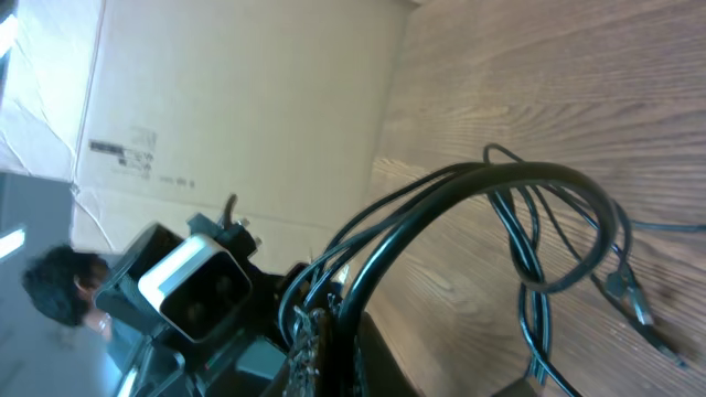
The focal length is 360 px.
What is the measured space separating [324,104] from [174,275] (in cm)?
80.6

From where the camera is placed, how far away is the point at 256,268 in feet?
0.683

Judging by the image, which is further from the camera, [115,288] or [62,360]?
[62,360]

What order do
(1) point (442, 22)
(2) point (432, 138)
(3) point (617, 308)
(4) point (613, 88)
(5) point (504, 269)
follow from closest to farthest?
1. (3) point (617, 308)
2. (4) point (613, 88)
3. (5) point (504, 269)
4. (2) point (432, 138)
5. (1) point (442, 22)

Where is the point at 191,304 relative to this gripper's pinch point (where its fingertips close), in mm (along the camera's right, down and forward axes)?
(-79, 19, 82)

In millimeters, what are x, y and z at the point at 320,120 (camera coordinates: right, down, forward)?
(-77, -198, 935)

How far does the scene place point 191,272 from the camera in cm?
17.3

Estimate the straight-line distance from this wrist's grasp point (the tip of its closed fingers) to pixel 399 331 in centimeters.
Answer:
63.4

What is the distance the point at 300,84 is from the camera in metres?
0.905

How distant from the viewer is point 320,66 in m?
0.907

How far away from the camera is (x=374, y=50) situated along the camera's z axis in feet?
3.050

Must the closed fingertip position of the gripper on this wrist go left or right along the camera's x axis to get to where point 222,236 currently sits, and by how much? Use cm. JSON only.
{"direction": "left", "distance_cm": 7.0}

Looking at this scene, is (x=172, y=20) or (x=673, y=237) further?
(x=172, y=20)

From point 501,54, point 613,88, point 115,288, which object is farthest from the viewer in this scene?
point 501,54

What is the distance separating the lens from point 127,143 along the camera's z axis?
832 mm

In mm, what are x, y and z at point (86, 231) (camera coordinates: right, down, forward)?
(-626, 82, 843)

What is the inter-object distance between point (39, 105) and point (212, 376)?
34.64 inches

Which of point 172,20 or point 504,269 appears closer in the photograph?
point 504,269

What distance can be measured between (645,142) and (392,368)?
388 mm

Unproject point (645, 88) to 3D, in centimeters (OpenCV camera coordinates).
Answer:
(28.3, -10.3, 34.0)

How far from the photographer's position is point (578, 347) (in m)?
0.355

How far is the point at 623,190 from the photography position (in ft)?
1.122

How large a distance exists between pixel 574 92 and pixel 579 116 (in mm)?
33

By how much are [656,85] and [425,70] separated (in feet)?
1.641

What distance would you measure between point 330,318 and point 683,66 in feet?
1.322

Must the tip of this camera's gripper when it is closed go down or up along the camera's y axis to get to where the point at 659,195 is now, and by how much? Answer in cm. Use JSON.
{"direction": "up", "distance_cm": 3.6}

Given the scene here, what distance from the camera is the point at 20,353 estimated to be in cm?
238.4
